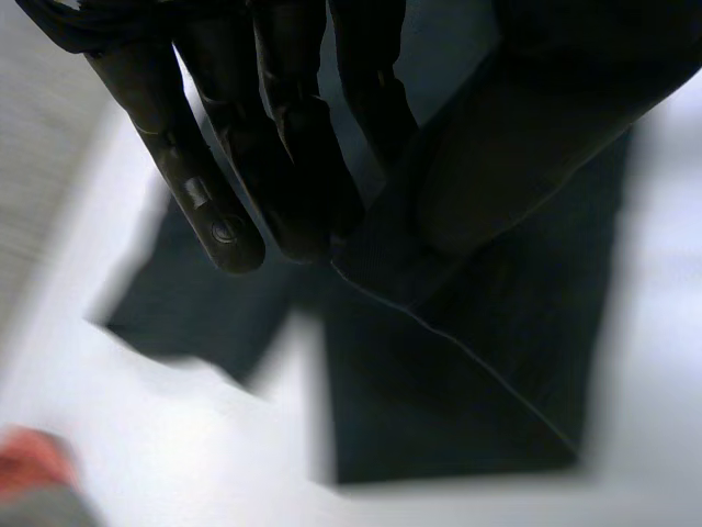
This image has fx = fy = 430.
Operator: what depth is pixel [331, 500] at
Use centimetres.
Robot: 25.2 cm.
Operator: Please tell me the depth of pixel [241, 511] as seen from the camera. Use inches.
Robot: 11.0 in.
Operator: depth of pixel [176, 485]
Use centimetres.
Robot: 31.5 cm.
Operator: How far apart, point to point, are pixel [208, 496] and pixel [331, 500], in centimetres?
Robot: 10.0 cm.
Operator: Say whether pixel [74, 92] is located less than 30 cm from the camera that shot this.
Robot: No.
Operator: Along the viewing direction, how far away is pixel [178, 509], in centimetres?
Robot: 30.4 cm.
